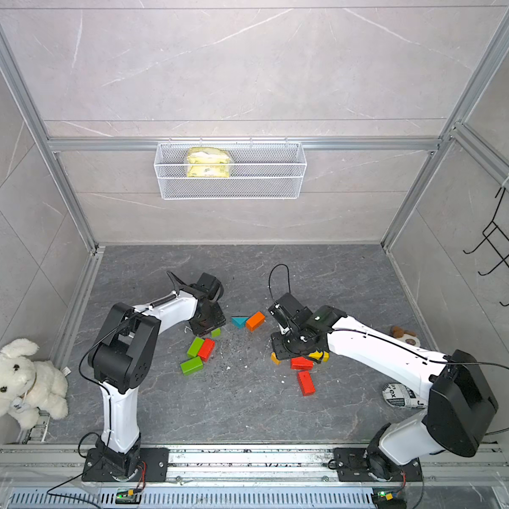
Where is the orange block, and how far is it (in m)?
(256, 320), 0.981 m
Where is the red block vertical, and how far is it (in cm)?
(306, 385), 86.3 cm
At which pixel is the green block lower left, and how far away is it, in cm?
(188, 367), 88.8 cm
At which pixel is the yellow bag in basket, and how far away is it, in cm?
(203, 162), 89.2 cm
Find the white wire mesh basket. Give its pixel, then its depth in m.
(260, 170), 0.916 m
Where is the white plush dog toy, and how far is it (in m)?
(10, 382), 0.710 m
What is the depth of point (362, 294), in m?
1.080
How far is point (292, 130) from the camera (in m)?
0.917
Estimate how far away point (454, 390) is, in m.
0.424
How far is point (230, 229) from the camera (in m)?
1.218
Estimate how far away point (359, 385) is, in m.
0.883
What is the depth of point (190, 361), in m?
0.900
